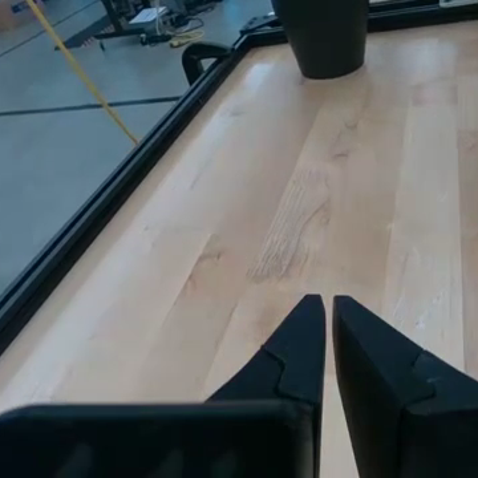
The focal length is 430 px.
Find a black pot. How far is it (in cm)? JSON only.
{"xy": [324, 24], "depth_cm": 47.6}
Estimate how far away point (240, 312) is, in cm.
28.4
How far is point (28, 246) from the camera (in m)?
1.817
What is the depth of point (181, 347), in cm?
27.3
